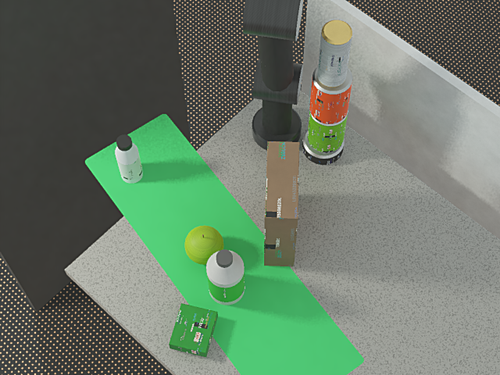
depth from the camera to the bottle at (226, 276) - 163 cm.
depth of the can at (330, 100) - 167 cm.
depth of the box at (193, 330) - 168 cm.
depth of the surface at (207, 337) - 167 cm.
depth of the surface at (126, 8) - 201 cm.
